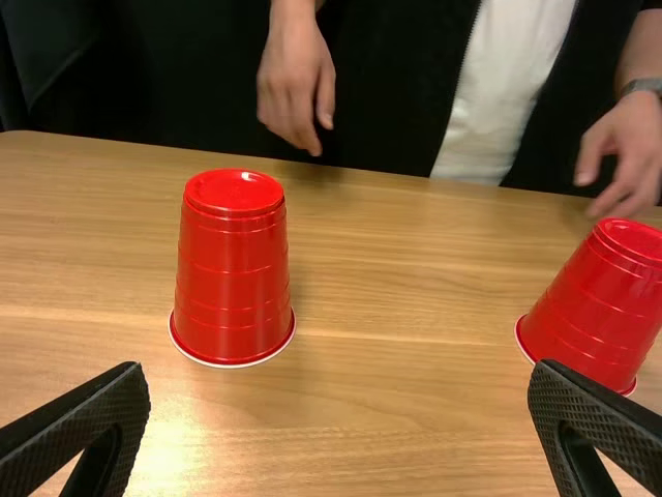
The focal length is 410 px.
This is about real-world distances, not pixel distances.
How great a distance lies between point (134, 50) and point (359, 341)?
56.6 cm

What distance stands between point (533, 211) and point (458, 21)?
0.960 feet

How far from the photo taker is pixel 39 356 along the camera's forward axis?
262mm

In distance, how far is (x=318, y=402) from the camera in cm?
26.5

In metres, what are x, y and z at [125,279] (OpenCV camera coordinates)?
(-0.175, 0.027, 0.337)

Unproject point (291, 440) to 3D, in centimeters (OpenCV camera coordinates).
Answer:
(-2.6, 11.6, 24.0)

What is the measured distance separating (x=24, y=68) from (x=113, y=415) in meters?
0.72

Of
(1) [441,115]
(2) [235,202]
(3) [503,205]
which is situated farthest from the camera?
(1) [441,115]

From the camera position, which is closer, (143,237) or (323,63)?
(143,237)

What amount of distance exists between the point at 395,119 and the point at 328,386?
19.03 inches

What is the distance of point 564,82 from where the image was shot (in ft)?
2.02

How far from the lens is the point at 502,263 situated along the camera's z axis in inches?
17.83

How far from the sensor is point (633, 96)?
453 millimetres

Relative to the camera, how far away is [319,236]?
0.44m

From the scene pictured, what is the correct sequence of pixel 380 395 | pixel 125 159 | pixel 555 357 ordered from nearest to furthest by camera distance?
pixel 380 395, pixel 555 357, pixel 125 159

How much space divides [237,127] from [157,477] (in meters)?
0.56

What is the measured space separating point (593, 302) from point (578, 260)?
0.112 feet

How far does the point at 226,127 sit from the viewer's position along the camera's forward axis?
26.41 inches

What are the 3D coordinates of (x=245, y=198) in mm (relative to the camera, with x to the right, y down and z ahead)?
(-54, -30, 248)

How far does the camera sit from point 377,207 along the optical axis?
52.2 centimetres

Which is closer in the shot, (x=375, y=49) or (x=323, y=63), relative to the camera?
(x=323, y=63)

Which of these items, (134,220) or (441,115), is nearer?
(134,220)

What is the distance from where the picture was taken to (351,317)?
34.0 centimetres
